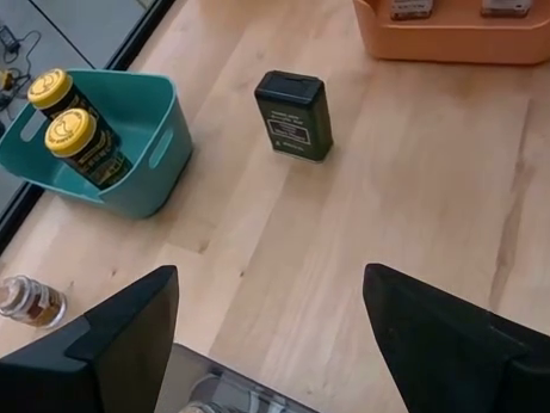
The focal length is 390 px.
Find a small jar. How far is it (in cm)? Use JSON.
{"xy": [29, 302], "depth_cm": 36.0}
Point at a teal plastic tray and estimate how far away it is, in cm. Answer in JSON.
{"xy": [135, 100], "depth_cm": 45.0}
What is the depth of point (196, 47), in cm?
53.6
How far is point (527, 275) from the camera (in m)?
0.280
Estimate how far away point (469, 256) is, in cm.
29.9
